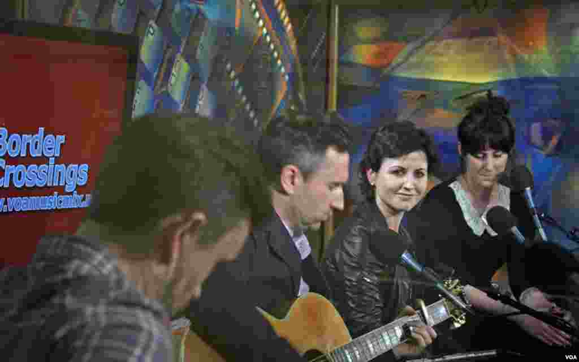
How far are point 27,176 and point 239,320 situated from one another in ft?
2.99

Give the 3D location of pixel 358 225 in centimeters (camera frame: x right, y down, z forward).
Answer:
(29, 19, 357)

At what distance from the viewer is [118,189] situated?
158 cm

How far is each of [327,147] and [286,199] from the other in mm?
299

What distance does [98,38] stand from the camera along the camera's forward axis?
2785mm

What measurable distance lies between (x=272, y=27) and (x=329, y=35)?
1.04ft

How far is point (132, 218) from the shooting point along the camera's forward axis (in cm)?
156

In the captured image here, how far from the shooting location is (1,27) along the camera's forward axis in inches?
98.4

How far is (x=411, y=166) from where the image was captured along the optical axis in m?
3.57

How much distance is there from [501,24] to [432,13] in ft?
0.99

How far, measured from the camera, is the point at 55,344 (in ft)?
4.31

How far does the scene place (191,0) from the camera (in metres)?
3.14

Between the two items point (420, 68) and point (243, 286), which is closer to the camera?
point (243, 286)

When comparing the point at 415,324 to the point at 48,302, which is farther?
the point at 415,324

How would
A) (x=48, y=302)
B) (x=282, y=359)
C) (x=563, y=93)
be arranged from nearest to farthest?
1. (x=48, y=302)
2. (x=282, y=359)
3. (x=563, y=93)

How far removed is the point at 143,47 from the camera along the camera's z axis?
2.95 metres

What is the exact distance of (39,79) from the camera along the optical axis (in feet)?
8.58

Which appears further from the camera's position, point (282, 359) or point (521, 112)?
point (521, 112)

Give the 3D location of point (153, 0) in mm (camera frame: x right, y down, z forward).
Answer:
(-488, -646, 2986)

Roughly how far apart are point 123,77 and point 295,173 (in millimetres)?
796

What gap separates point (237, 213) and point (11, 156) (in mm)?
1180

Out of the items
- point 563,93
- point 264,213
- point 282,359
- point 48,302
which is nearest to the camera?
point 48,302

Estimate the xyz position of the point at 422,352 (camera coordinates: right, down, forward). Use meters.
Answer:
(0.56, 0.73, 3.54)
